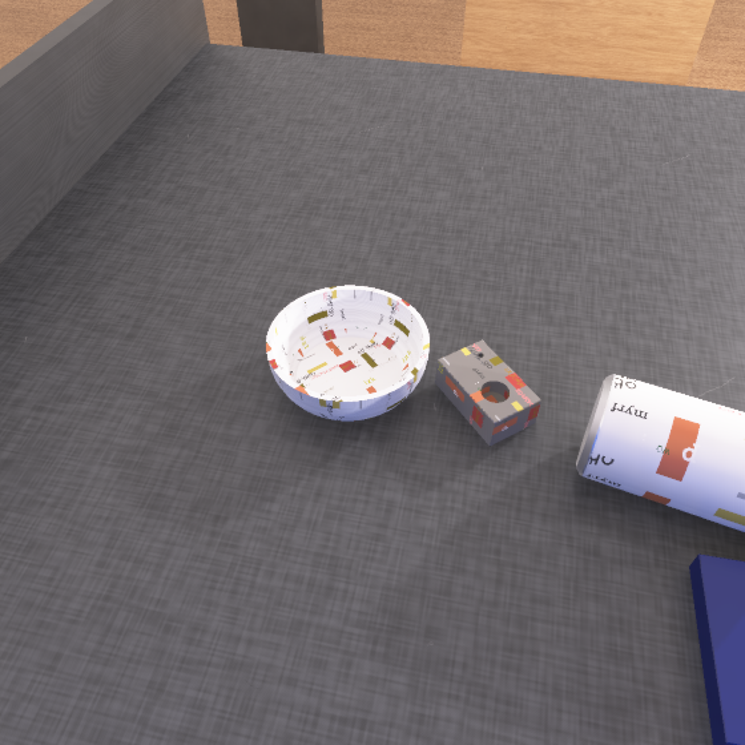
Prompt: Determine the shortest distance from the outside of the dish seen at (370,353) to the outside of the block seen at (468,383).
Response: 0.7 cm

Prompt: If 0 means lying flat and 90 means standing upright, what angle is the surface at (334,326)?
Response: 56 degrees

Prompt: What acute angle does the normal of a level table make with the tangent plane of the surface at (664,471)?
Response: 24 degrees

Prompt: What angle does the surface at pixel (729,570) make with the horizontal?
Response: 0 degrees

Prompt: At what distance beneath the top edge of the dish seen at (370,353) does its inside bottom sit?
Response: 3.6 cm

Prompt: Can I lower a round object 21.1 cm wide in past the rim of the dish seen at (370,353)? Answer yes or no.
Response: No

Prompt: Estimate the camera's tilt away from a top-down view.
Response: 42 degrees

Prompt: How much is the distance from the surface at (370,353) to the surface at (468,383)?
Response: 8.6 cm

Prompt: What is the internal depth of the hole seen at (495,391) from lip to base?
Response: 1.1 cm

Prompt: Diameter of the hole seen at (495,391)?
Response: 1.9 cm

